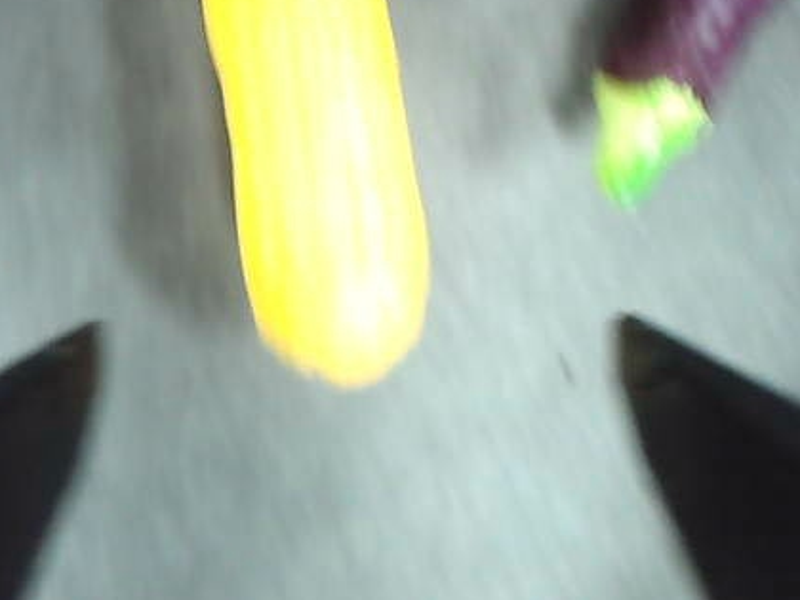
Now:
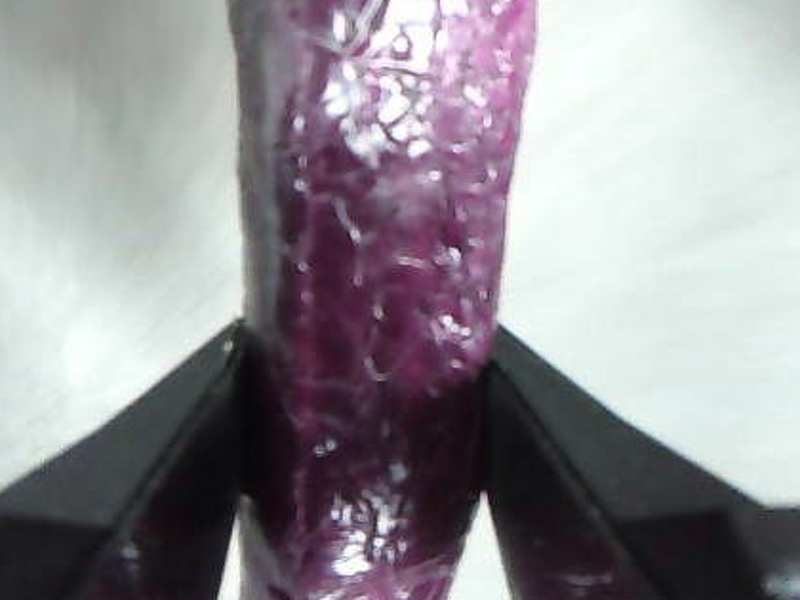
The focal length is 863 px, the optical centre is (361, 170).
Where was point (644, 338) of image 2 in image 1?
out of view
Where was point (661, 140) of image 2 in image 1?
out of view
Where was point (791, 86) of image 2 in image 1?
out of view
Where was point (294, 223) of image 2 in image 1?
moved
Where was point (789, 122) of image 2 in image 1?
out of view
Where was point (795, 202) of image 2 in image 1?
out of view
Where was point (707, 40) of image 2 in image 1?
out of view
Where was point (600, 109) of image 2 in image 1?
out of view
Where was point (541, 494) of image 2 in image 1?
on the gripper
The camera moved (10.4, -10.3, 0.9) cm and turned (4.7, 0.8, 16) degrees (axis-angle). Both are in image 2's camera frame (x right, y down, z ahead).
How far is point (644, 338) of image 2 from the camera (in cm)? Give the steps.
In image 1: out of view, so can't triangulate
Depth: about 26.3 cm
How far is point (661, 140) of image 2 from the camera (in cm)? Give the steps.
In image 1: out of view, so can't triangulate
Depth: about 26.0 cm
